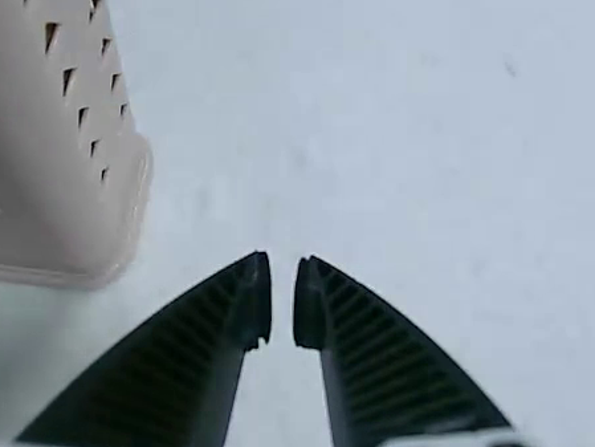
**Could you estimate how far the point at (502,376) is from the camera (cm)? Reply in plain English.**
22.6 cm.

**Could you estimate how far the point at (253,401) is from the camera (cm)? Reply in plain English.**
21.6 cm.

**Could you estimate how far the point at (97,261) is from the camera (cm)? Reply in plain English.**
21.9 cm.

